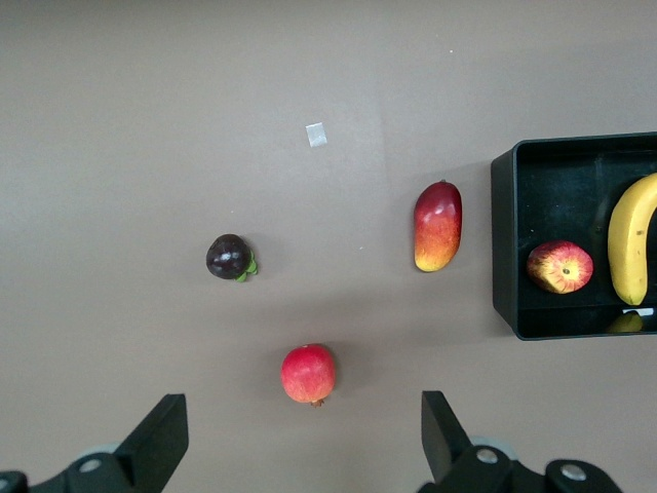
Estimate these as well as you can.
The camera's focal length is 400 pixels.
Prompt: Looking at this photo, what's the depth of the banana at (632, 239)? Tell me briefly.
Response: About 20.6 in.

Prompt: the depth at the apple at (558, 267)? Tell me briefly.
Response: Approximately 19.9 in.

Prompt: 40 in: is the small pale tag at (316, 135) farther than that from the camera?
Response: Nope.

Prompt: How far back from the lens is the box at (503, 247)? Tell me briefly.
Response: I'd say 20.3 in.

Prompt: Distance of the spot at pixel (572, 183) from the lens? Tell me briefly.
Response: It's about 21.7 in away.

Prompt: Quick one: depth of the spot at pixel (484, 279)? Tell me briefly.
Response: The camera is 22.6 in from the spot at pixel (484, 279).

Prompt: What is the true 3D distance from the banana at (632, 239) to the apple at (558, 267)? Tell me briefly.
Response: 4.6 in

